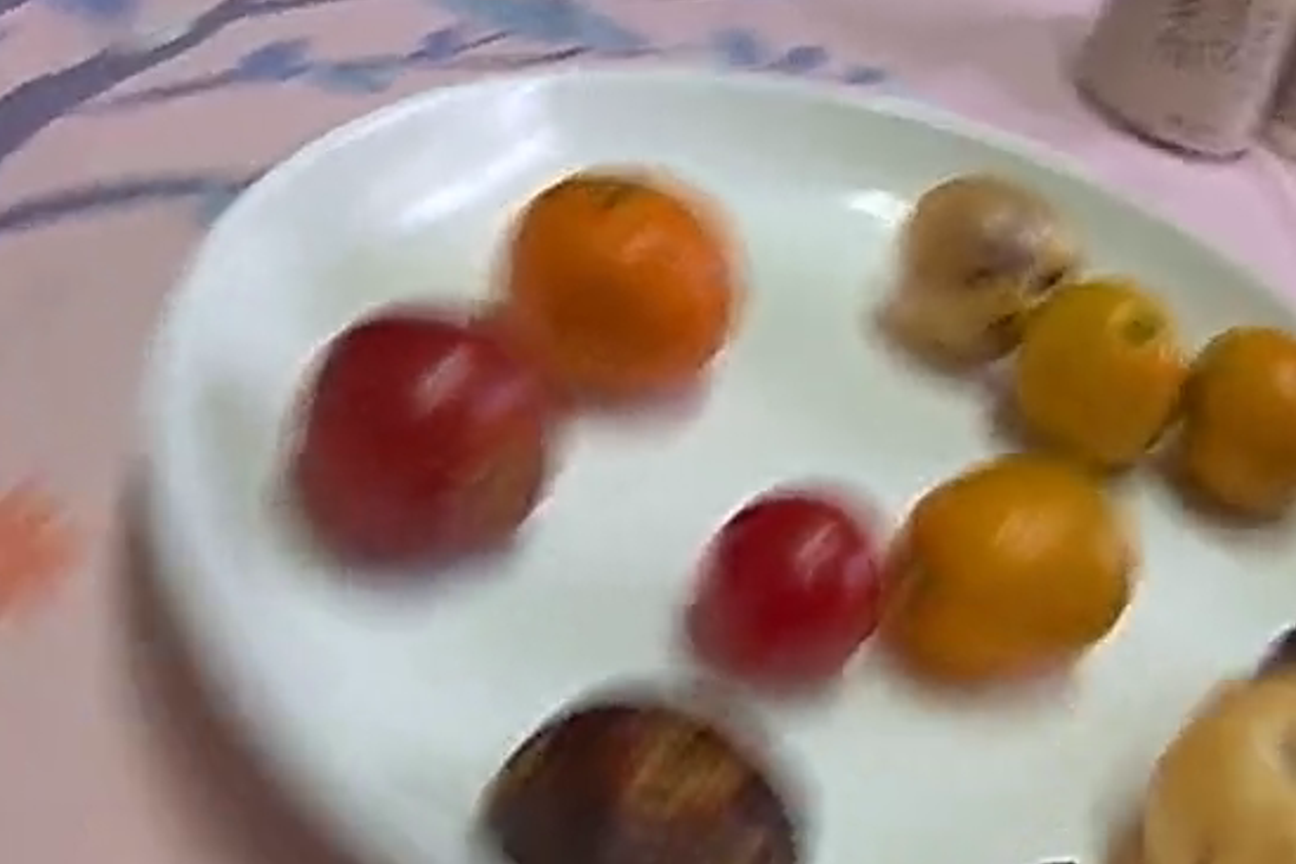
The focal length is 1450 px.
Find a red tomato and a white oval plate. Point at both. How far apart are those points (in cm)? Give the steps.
Red tomato: at (419, 440), depth ≈ 21.6 cm
White oval plate: at (761, 152), depth ≈ 32.7 cm
Offset in the image plane ≈ 10.6 cm
Depth offset = 32.7 − 21.6 = 11.1 cm
Total distance = √(offset in the image plane² + depth offset²) = √(10.6² + 11.1²) = 15.3 cm
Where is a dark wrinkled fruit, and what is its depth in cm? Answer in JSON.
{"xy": [629, 813], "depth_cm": 17.4}
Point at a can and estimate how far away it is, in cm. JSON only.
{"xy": [1193, 34], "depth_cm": 40.2}
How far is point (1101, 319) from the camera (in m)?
0.261
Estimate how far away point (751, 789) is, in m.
0.181
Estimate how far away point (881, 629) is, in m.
0.239
